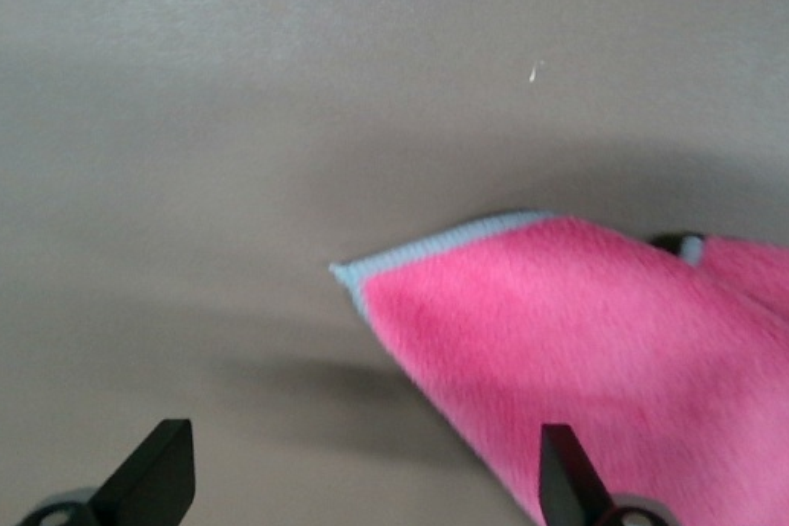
[INFO] the towel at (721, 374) observed depth: 18.0 cm
[INFO] fingertip aim correction toward the towel: 10.6 cm to the right; 1.0 cm up
